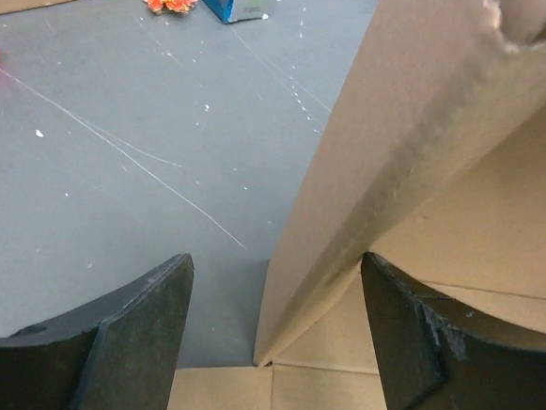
The point at (22,6) lies at roughly 28.9cm from the camera.
The direct distance between the point at (299,26) and the point at (143,38) works out to 15.2cm.
Going straight from the point at (516,29) to the point at (226,126) covers 24.0cm.
